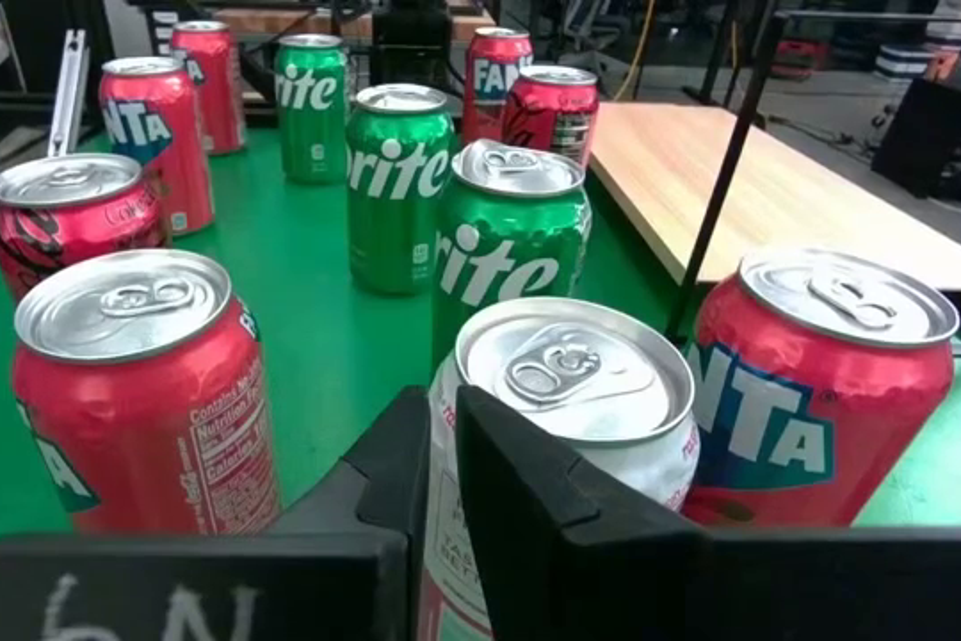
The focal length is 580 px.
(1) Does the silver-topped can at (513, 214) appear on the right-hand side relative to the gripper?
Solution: yes
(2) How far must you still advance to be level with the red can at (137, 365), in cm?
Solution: ~4.0 cm
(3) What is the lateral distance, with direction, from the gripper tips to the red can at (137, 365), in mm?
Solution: left by 78 mm
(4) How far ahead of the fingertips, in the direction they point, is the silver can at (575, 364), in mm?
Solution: ~25 mm
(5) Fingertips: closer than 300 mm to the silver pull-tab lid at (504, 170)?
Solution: yes
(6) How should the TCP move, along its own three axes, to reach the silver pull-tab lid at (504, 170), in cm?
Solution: right by 3.4 cm; up by 2.7 cm; forward by 15.8 cm
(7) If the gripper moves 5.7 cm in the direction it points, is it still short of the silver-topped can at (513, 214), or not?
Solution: yes
